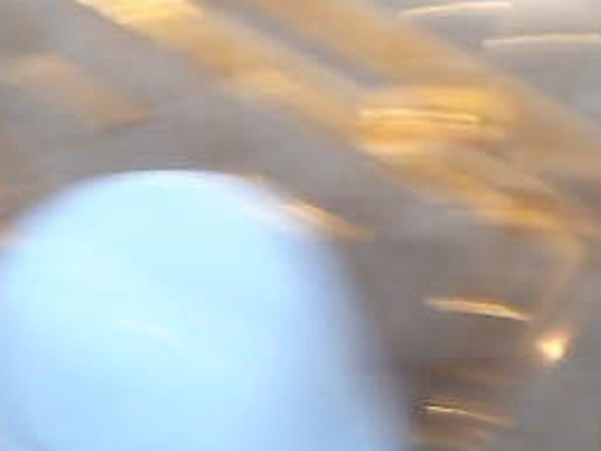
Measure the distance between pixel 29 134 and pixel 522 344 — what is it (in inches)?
6.56

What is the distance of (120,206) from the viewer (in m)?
0.170

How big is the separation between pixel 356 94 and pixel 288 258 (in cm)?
18.2

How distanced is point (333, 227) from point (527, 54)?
0.088m

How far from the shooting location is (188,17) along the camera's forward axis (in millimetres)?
352

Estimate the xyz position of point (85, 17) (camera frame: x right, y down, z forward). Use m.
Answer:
(-0.072, -0.070, 0.352)

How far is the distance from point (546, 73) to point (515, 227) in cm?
5.6

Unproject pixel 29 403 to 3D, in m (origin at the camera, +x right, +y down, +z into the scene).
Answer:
(-0.041, 0.027, 0.160)

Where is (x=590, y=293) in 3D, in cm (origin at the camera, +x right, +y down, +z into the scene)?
(8.6, 2.0, 31.7)

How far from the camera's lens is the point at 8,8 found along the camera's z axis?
353mm

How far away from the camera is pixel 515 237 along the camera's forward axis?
0.323 m

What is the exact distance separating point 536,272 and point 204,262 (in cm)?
17.6

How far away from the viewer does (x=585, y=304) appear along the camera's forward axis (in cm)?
31.6

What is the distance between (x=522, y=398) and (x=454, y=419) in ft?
0.068

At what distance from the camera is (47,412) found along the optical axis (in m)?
0.159

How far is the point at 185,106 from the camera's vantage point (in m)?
0.340

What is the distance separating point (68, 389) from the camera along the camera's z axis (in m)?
0.160

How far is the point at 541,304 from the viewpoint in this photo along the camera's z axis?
1.036 ft
